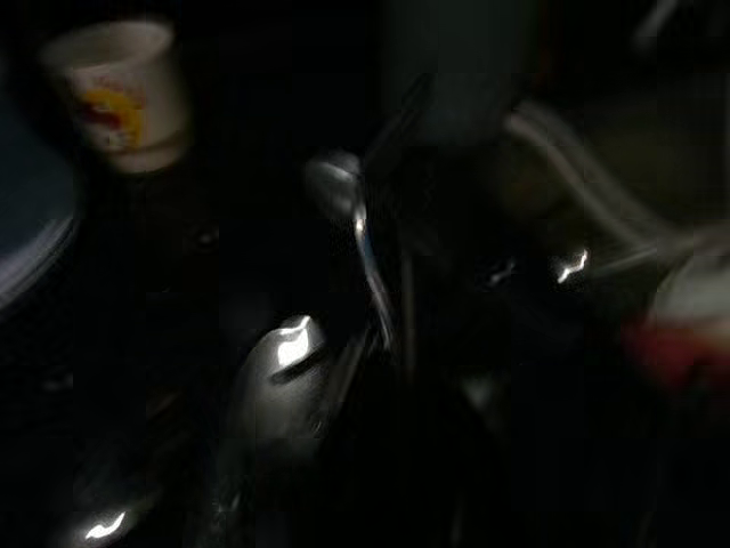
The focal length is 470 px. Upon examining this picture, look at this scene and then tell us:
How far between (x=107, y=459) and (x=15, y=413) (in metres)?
0.059

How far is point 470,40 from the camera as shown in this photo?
0.962 ft

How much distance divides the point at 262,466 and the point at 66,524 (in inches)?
3.29

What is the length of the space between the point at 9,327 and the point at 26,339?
16 mm

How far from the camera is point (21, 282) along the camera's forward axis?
0.838 ft

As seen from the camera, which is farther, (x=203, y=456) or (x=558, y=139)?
(x=558, y=139)

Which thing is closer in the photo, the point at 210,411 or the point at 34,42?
the point at 210,411

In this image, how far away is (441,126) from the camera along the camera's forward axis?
13.31 inches

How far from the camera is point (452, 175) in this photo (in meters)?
0.347

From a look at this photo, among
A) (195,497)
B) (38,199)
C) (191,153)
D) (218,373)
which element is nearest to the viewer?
(195,497)

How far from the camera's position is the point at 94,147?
12.44 inches

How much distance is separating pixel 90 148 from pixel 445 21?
256 mm

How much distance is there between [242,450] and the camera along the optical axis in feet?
0.600

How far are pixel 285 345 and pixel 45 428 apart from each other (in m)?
0.116

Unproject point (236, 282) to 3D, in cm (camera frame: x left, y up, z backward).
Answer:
(7.7, -0.6, -26.7)

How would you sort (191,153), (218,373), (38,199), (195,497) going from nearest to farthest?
(195,497) < (218,373) < (38,199) < (191,153)

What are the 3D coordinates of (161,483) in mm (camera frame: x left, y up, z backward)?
(85, -86, -187)

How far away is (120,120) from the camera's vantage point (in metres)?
0.297

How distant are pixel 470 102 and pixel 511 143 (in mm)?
85

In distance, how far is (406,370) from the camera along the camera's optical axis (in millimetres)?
92

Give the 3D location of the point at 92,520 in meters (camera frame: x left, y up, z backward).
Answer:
(0.108, -0.096, -0.177)

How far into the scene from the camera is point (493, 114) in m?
0.344

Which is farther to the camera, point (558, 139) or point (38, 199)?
point (558, 139)
